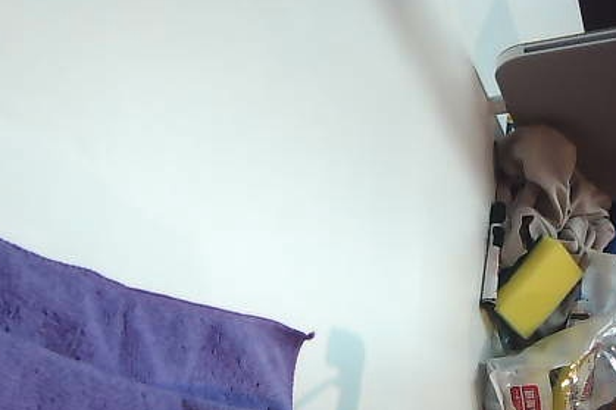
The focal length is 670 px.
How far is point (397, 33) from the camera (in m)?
0.541
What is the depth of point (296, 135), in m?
0.392
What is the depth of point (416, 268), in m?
0.577
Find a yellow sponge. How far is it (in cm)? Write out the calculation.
Position in the image: (547, 277)
Edge pixels: (506, 321), (566, 253)
Size in the image = sqrt((566 - 506)^2 + (321 - 253)^2) = 91 px
Real size ≈ 10.4 cm
Depth = focal length * real size / size in the image = 670 * 10.4 / 91 = 76.6 cm
